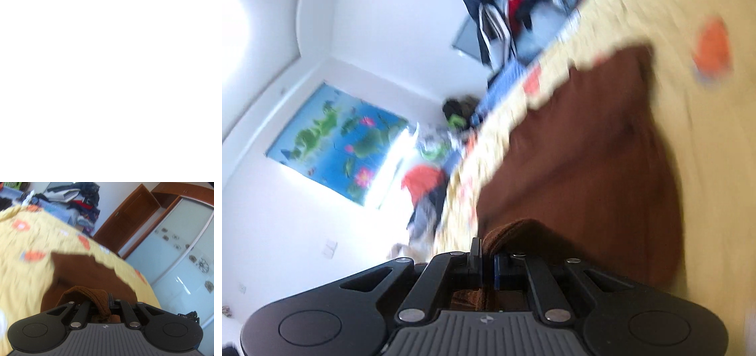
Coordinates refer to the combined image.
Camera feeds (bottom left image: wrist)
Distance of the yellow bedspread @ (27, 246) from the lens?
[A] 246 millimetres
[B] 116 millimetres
A
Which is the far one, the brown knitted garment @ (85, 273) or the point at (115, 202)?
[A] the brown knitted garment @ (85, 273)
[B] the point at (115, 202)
B
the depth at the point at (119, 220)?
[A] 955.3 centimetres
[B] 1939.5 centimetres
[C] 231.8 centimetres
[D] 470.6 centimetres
C
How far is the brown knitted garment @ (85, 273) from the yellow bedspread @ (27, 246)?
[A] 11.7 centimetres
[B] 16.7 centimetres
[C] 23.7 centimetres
C
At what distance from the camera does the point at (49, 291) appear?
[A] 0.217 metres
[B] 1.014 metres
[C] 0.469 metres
A
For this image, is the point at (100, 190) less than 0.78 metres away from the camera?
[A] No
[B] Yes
A
